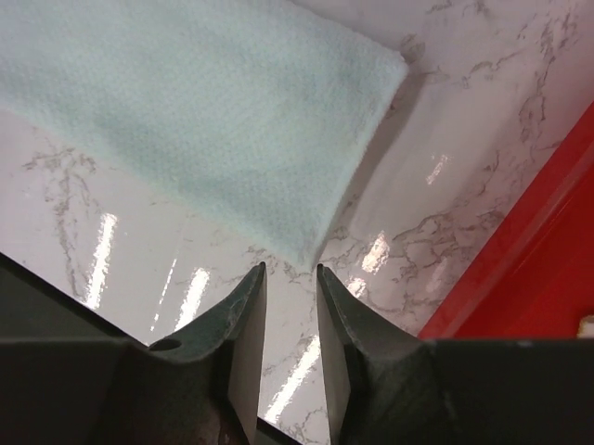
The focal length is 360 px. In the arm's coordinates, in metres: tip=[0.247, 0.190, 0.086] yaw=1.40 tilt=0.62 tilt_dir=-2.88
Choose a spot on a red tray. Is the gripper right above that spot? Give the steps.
Red tray: pixel (526, 286)
Going straight down, the gripper lands at: (325, 223)
Error right in the image: about 0.111 m
Error up in the image: about -0.027 m
Image right, in the arm's axes = (cos(yaw), sin(yaw)) = (cos(1.40), sin(1.40)) = (0.170, 0.985)
Image up, in the arm's axes = (-sin(yaw), cos(yaw)) = (-0.985, 0.170)
Move = error right * image right + error up * image up = 0.111 * (0.170, 0.985) + (-0.027) * (-0.985, 0.170) = (0.045, 0.105) m
Goal = tip + move = (0.247, 0.190) + (0.045, 0.105) = (0.292, 0.295) m
Distance to move = sqrt(0.045^2 + 0.105^2) = 0.114 m
Lined up (within 0.02 m)? 0.114 >= 0.02, so no
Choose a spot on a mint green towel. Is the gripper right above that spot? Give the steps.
Mint green towel: pixel (244, 106)
Going straight down, the gripper lands at: (325, 223)
Error right in the image: about -0.048 m
Error up in the image: about 0.066 m
Image right, in the arm's axes = (cos(yaw), sin(yaw)) = (cos(1.40), sin(1.40)) = (0.170, 0.985)
Image up, in the arm's axes = (-sin(yaw), cos(yaw)) = (-0.985, 0.170)
Move = error right * image right + error up * image up = -0.048 * (0.170, 0.985) + 0.066 * (-0.985, 0.170) = (-0.073, -0.036) m
Goal = tip + move = (0.247, 0.190) + (-0.073, -0.036) = (0.174, 0.154) m
Distance to move = sqrt((-0.073)^2 + (-0.036)^2) = 0.081 m
Lined up (within 0.02 m)? 0.081 >= 0.02, so no
